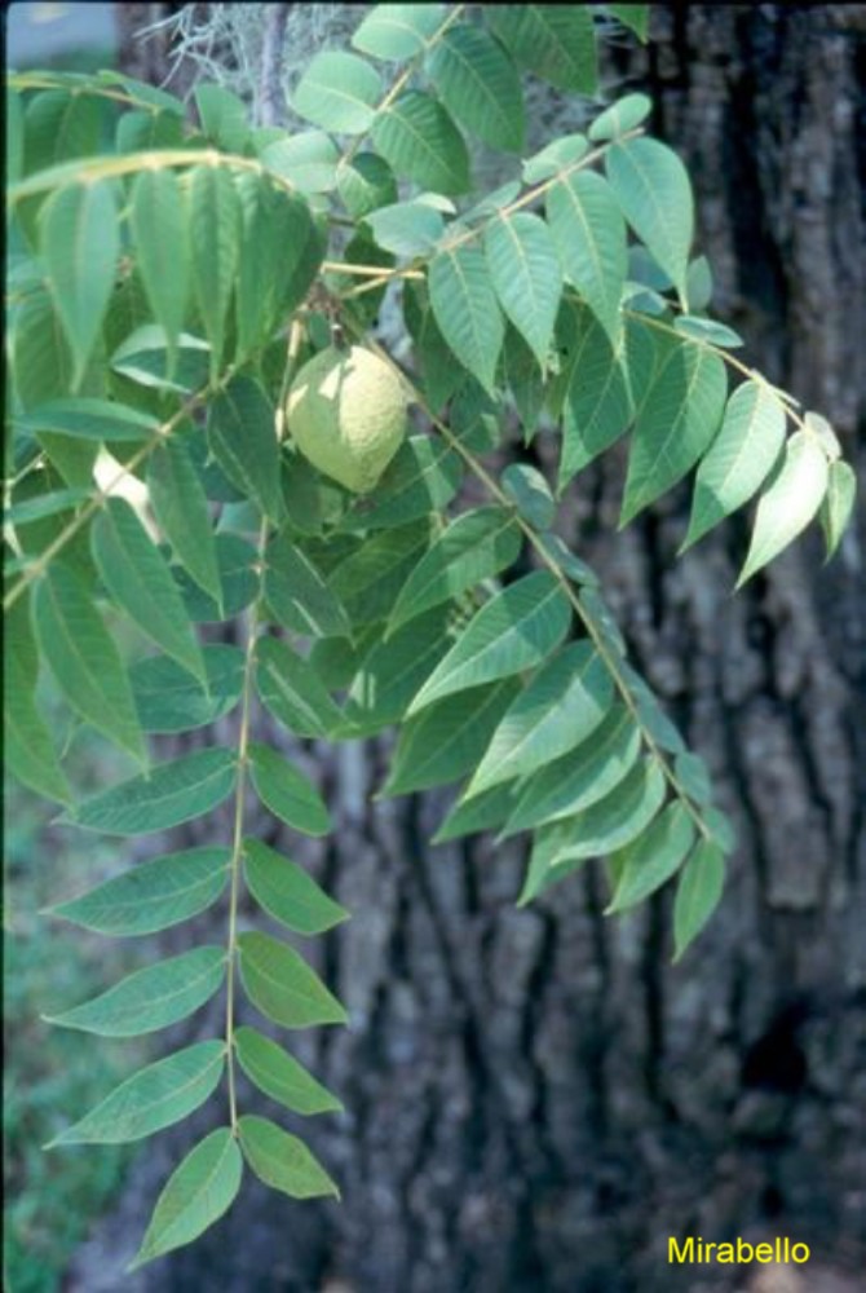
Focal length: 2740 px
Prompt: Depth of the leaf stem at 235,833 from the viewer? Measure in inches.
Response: ~44.2 in

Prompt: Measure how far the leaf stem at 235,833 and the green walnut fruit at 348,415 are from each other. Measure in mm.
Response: ~196 mm

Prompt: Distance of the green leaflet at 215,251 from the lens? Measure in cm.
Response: ~93.3 cm

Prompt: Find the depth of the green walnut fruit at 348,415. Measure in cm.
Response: ~102.4 cm

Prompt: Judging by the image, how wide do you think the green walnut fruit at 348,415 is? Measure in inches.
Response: ~1.7 in

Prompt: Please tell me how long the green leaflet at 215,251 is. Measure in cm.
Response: ~7.2 cm

